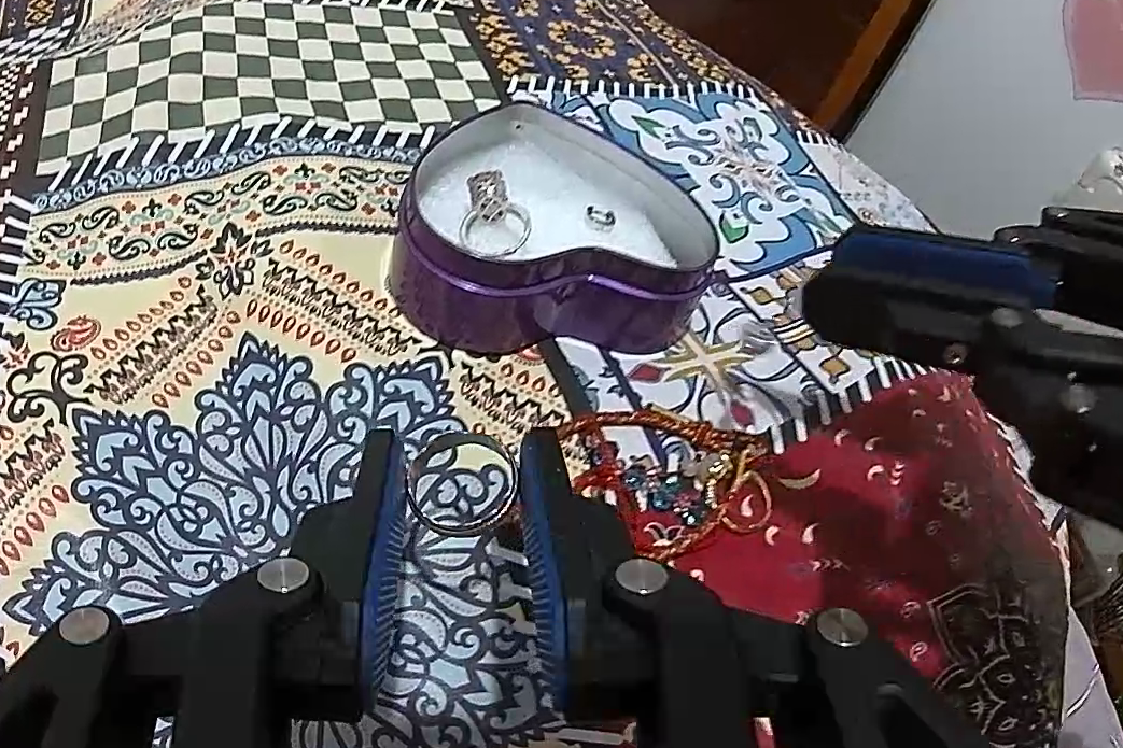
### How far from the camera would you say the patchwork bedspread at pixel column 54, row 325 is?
approx. 17.5 centimetres

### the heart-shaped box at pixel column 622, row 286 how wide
approx. 9.8 centimetres

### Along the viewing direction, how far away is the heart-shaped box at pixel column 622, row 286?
approx. 19.1 centimetres

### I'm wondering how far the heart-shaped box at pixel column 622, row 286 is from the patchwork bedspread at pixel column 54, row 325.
approx. 17.3 centimetres

